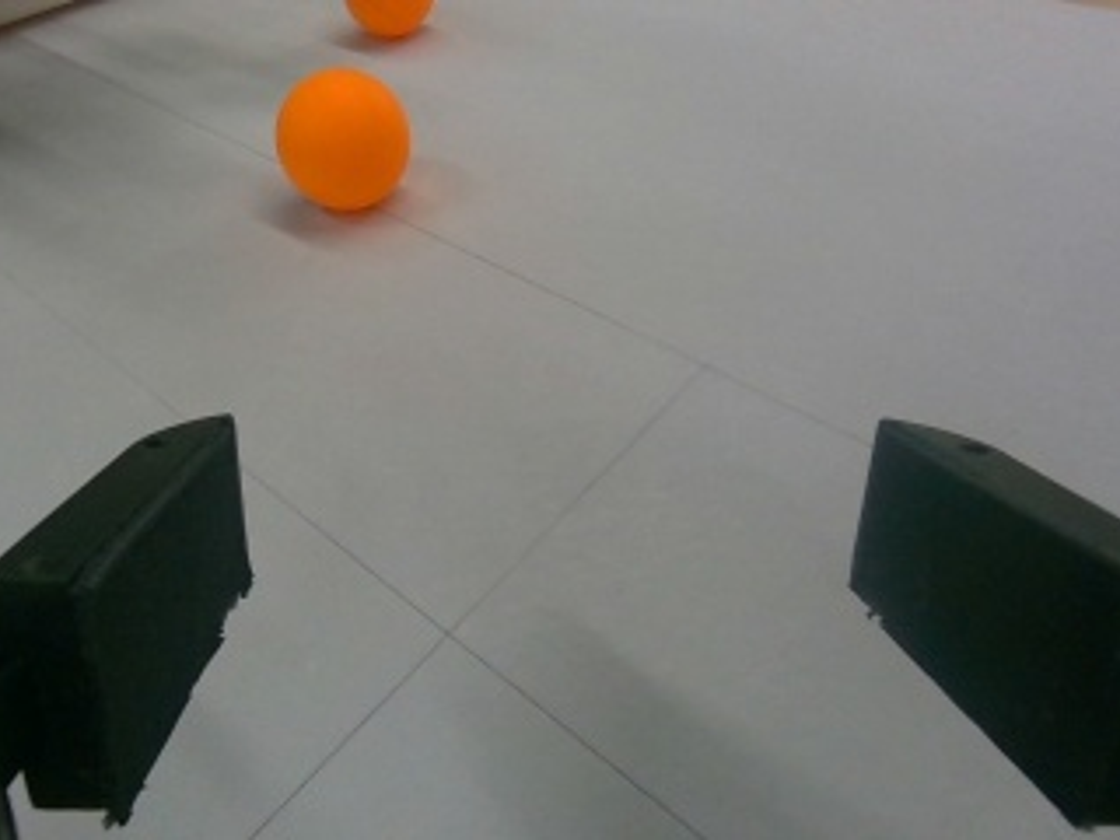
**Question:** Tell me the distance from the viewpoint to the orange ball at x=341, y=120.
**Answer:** 212 mm

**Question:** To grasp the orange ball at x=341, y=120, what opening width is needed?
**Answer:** 37 mm

